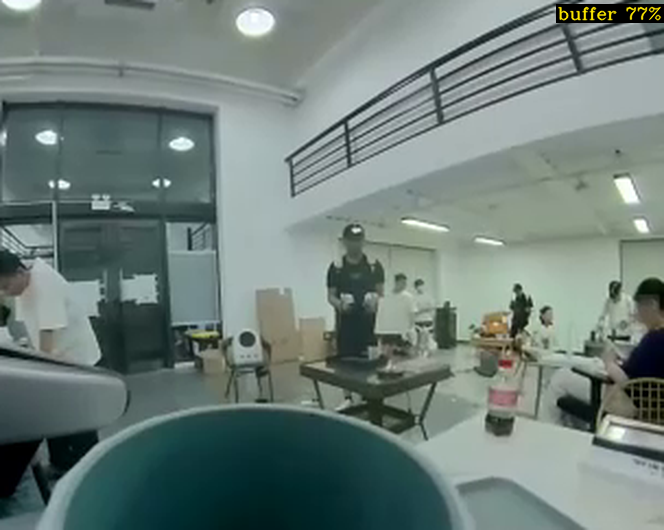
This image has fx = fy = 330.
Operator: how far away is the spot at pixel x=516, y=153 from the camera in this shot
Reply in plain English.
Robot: The spot at pixel x=516, y=153 lies at roughly 3.00 m from the camera.
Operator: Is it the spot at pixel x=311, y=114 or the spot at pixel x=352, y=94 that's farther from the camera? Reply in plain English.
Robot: Comparing the spot at pixel x=352, y=94 and the spot at pixel x=311, y=114, the more distant object is the spot at pixel x=311, y=114.
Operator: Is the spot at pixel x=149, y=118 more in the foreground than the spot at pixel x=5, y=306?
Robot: No.
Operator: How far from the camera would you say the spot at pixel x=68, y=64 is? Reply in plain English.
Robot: By my estimate, the spot at pixel x=68, y=64 is 3.67 m from the camera.
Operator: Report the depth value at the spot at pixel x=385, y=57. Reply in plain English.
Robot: In this image, the depth of the spot at pixel x=385, y=57 is roughly 4.34 m.
